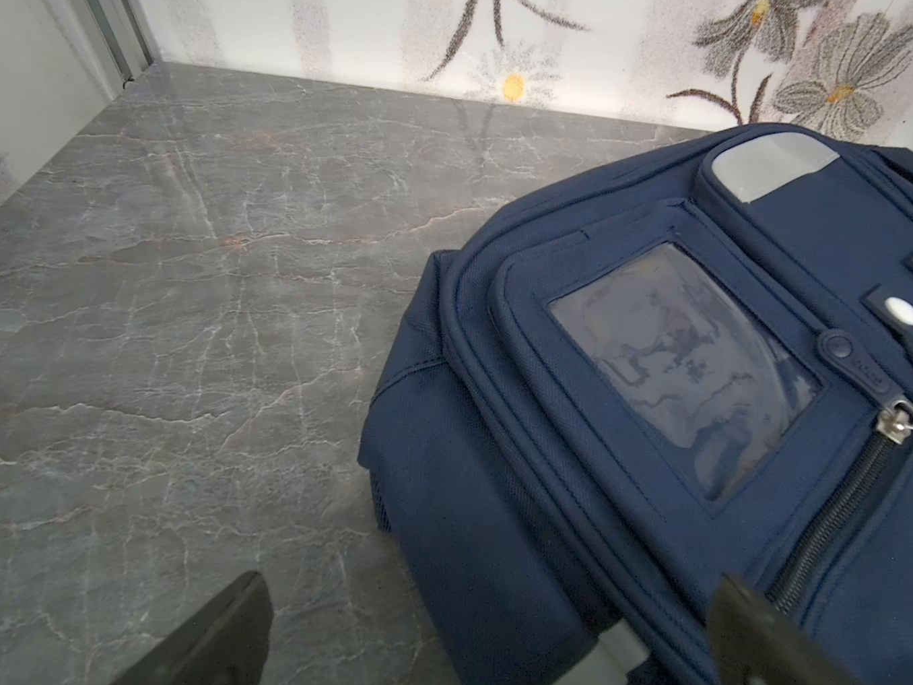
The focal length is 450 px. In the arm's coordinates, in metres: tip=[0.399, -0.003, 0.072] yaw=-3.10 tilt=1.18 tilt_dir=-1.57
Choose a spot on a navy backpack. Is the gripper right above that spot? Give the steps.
Navy backpack: pixel (753, 360)
Going straight down, the gripper lands at: (457, 650)
Gap right in the image ≈ 0.101 m
Gap up in the image ≈ 0.079 m
Image right, in the arm's axes = (cos(yaw), sin(yaw)) = (cos(-3.10), sin(-3.10)) = (-0.999, -0.042)
Image up, in the arm's axes = (-sin(yaw), cos(yaw)) = (0.042, -0.999)
Move = gap right * image right + gap up * image up = 0.101 * (-0.999, -0.042) + 0.079 * (0.042, -0.999) = (-0.098, -0.083) m
Target = tip + move = (0.399, -0.003) + (-0.098, -0.083) = (0.301, -0.086) m
Length of the move = sqrt((-0.098)^2 + (-0.083)^2) = 0.128 m
Lined up (within 0.02 m)? 0.128 >= 0.02, so no
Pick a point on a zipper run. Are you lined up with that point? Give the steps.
Zipper run: pixel (901, 419)
Going straight down, the gripper lands at: (457, 650)
Gap right in the image ≈ 0.148 m
Gap up in the image ≈ 0.058 m
Image right, in the arm's axes = (cos(yaw), sin(yaw)) = (cos(-3.10), sin(-3.10)) = (-0.999, -0.042)
Image up, in the arm's axes = (-sin(yaw), cos(yaw)) = (0.042, -0.999)
Move = gap right * image right + gap up * image up = 0.148 * (-0.999, -0.042) + 0.058 * (0.042, -0.999) = (-0.145, -0.064) m
Target = tip + move = (0.399, -0.003) + (-0.145, -0.064) = (0.254, -0.067) m
Length of the move = sqrt((-0.145)^2 + (-0.064)^2) = 0.158 m
Lined up (within 0.02 m)? 0.158 >= 0.02, so no
